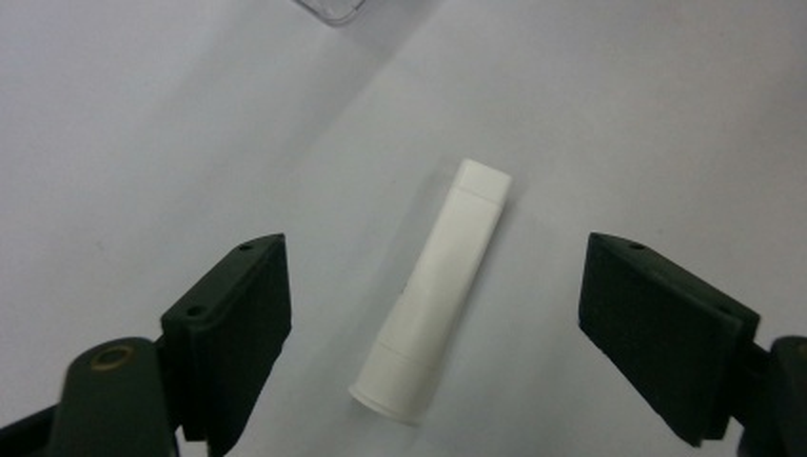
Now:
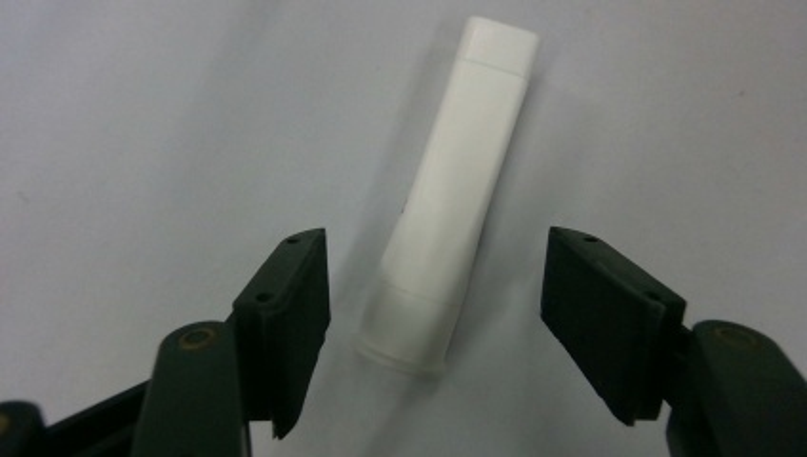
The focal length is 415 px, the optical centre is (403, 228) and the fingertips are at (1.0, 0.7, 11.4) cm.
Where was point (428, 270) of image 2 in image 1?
[418, 339]
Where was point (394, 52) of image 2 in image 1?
[407, 171]
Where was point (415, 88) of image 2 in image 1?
[420, 200]
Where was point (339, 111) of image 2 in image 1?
[359, 210]
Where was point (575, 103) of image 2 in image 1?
[538, 226]
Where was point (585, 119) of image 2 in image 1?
[545, 238]
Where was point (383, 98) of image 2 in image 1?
[394, 204]
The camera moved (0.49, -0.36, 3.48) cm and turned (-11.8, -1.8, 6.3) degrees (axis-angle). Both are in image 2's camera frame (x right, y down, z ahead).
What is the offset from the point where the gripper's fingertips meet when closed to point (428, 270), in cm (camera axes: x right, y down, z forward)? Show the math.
In image 1: (418, 339)
Lens distortion: small
Corrected for the turn = (418, 339) rotated by (11.8, 1.8, -6.3) degrees = (438, 248)
Parallax in y = 248 - 270 = -22 px
Pixels from centre = 248 - 228 = 20 px
Depth = (focal length * move down - pixels from centre * move ahead) / parallax = (415 * (-0.36) - 20 * 3.48) / (-22) = (-149.4 - 69.6) / (-22) = -219 / (-22) = 10.0 cm
Right of the camera = (x - centre x) * depth / focal length = (428 - 403) * 10.0 / 415 = 0.6 cm
Down from the camera = (y - centre y) * depth / focal length = (270 - 228) * 10.0 / 415 = 1.0 cm
Offset = (right, down, depth) - fingertips = (0.6, 1.0, 10.0) - (1.0, 0.7, 11.4) = (-0.4, 0.3, -1.4) cm
Is that point where the fingertips would close? yes
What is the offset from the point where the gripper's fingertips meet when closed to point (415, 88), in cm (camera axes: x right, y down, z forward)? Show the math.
In image 1: (420, 200)
Lens distortion: small
Corrected for the turn = (420, 200) rotated by (11.8, 1.8, -6.3) degrees = (426, 109)
Parallax in y = 109 - 88 = 21 px
Pixels from centre = 109 - 228 = -119 px
Depth = (focal length * move down - pixels from centre * move ahead) / parallax = (415 * (-0.36) - (-119) * 3.48) / 21 = (-149.4 - (-414.12)) / 21 = 264.72 / 21 = 12.6 cm
Right of the camera = (x - centre x) * depth / focal length = (415 - 403) * 12.6 / 415 = 0.4 cm
Down from the camera = (y - centre y) * depth / focal length = (88 - 228) * 12.6 / 415 = -4.3 cm
Offset = (right, down, depth) - fingertips = (0.4, -4.3, 12.6) - (1.0, 0.7, 11.4) = (-0.6, -5.0, 1.2) cm
Is that point where the fingertips would close? no
